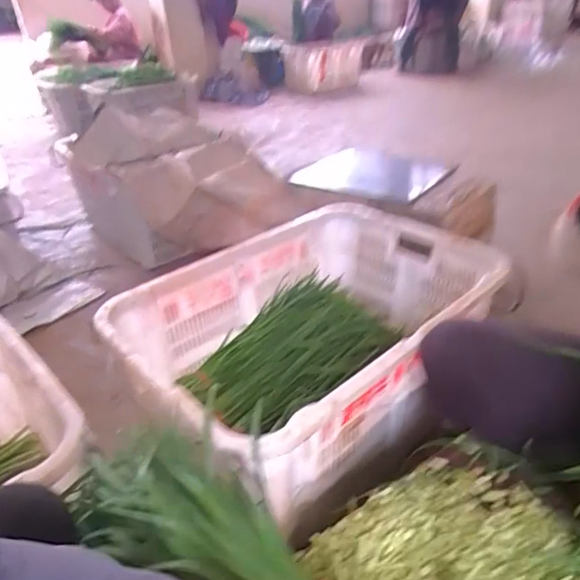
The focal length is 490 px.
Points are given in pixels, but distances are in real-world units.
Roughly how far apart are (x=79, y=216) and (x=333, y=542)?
187.8 cm

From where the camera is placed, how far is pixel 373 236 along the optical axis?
1192 millimetres

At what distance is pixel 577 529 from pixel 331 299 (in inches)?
27.42

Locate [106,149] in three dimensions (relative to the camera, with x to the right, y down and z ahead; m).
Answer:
(-0.551, -0.422, 1.457)

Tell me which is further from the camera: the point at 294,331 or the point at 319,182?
the point at 319,182

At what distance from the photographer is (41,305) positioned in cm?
145.3

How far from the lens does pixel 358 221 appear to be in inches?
48.76

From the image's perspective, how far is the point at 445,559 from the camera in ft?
1.746

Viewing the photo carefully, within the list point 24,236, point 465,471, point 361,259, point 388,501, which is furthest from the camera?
point 24,236

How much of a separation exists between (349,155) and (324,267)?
648mm

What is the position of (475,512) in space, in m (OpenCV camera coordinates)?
(0.231, 0.277, 0.605)

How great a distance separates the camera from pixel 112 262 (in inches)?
67.55

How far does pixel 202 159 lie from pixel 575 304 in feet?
3.651

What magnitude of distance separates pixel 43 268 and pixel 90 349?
39.8 cm

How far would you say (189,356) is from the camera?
1020 mm

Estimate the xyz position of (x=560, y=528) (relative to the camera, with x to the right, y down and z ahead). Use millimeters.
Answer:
(324, 285, 581)

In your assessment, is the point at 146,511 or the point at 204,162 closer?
the point at 146,511

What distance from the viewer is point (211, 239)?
1655mm

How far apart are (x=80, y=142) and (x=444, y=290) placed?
1.198 metres

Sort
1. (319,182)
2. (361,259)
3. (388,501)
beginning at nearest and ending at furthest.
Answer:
(388,501) → (361,259) → (319,182)

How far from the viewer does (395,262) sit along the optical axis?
46.49 inches

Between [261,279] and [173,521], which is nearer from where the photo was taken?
[173,521]

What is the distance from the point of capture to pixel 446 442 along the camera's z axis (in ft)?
2.307
